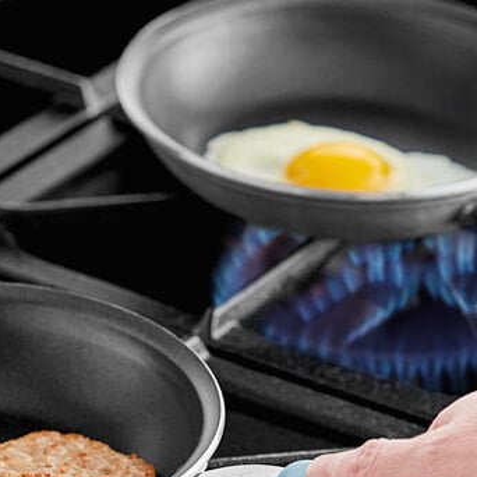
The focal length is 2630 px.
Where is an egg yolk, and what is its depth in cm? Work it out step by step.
Position in the image: (339, 168)
Endpoints: (286, 166), (389, 170)
Span in the image = sqrt((389 - 286)^2 + (170 - 166)^2) = 103 px
Physical span ≈ 4.8 cm
Distance from the camera = focal length * physical span / span in the image = 2630 * 4.8 / 103 = 122.6 cm
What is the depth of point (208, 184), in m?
1.143
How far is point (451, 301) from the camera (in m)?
1.203
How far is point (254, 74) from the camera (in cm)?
130.3
